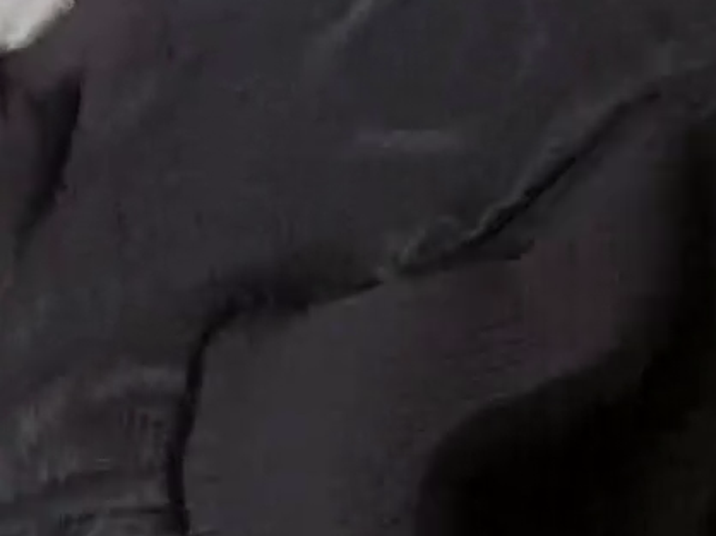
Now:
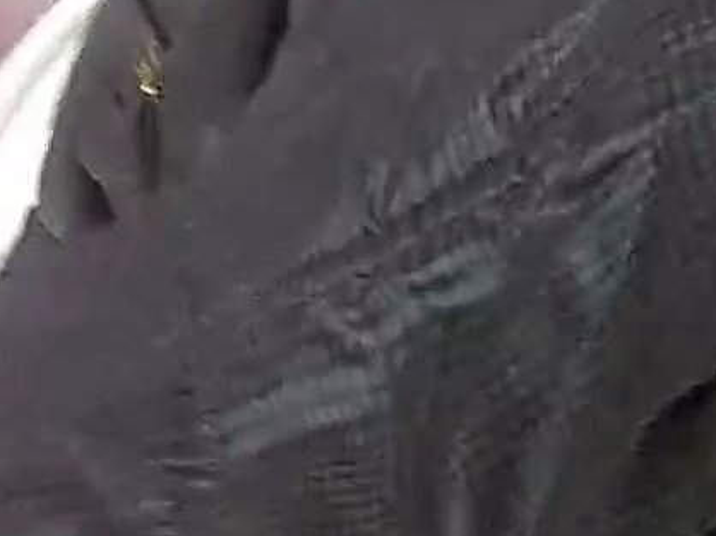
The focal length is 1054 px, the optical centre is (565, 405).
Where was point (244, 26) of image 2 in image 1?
[28, 173]
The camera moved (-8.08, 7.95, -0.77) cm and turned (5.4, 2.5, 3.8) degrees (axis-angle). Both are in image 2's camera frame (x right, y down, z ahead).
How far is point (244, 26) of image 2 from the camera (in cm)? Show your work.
Match in image 1: (28, 173)
Lens distortion: too large to triangulate
Depth ≈ 28.8 cm
